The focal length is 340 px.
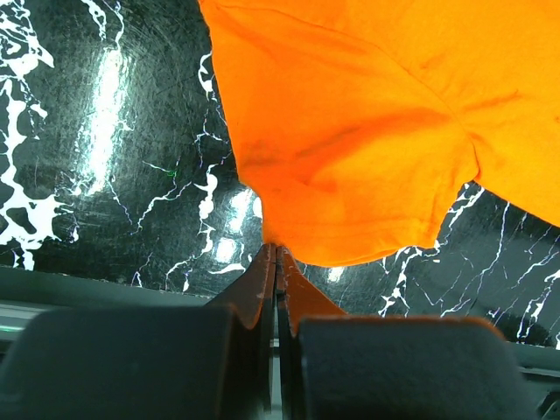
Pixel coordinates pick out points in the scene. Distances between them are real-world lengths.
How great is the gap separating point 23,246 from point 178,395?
0.207m

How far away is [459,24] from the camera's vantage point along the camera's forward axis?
0.653 ft

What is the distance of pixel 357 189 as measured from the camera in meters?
0.210

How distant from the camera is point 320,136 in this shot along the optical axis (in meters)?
0.201

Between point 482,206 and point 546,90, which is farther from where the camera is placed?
point 482,206

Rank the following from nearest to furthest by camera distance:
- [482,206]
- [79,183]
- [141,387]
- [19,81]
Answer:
[141,387]
[19,81]
[79,183]
[482,206]

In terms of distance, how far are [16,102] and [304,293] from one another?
0.574 ft

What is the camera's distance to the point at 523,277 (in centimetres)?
29.6

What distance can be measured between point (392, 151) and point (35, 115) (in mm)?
197

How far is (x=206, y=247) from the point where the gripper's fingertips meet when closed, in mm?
84

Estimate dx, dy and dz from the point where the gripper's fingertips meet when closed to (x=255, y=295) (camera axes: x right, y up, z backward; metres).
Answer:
(-0.005, -0.003, 0.056)

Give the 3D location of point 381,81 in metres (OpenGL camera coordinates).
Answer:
(0.059, 0.077, -0.199)

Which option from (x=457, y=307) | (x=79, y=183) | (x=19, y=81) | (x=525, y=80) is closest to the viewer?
(x=19, y=81)

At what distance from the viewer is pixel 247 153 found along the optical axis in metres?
0.197

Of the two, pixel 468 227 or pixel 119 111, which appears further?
pixel 468 227

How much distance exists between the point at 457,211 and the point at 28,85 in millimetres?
277

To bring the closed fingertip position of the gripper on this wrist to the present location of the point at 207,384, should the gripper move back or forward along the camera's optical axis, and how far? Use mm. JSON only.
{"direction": "back", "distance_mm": 108}

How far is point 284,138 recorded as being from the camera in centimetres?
19.8

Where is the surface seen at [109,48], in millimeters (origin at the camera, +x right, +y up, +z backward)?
(-86, 82, -169)

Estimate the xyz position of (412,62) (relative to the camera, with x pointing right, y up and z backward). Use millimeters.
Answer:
(78, 90, -202)

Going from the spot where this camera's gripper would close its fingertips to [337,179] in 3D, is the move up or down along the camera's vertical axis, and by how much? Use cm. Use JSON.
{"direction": "up", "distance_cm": 3.9}

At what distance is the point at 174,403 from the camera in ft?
0.121

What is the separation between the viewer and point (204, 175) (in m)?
0.202

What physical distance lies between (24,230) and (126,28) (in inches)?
4.90

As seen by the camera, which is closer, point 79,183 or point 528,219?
point 79,183

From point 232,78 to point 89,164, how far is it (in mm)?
91

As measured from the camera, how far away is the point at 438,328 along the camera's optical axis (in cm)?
3.3
